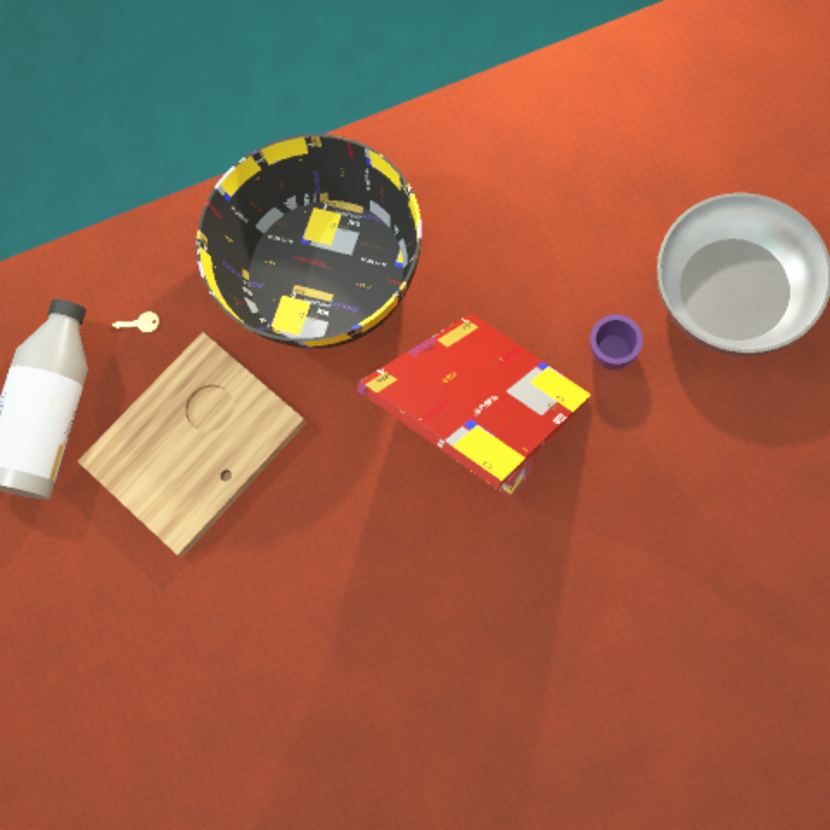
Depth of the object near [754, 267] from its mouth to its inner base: 4 cm
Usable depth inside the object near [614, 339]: 3 cm
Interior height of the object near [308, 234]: 8 cm
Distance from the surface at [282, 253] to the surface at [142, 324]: 14 cm
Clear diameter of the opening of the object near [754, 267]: 14 cm
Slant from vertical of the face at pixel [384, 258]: 90 deg
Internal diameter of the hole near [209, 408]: 4 cm
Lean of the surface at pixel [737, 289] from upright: 90 deg
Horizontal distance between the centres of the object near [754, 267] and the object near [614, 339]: 13 cm
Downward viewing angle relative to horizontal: 73 deg
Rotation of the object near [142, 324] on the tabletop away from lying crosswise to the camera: 11 deg
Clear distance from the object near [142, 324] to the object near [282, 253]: 8 cm
